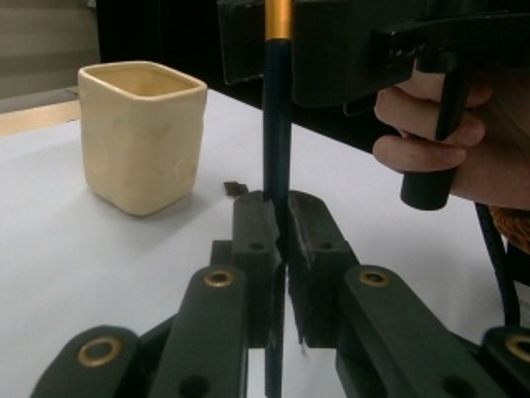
Taking its longest dimension, the beige cup at <143, 100> measures about 13.9 cm.
The breadth of the beige cup at <143, 100> is about 9.8 cm.
In this image, the depth of the beige cup at <143, 100> is roughly 25.4 cm.
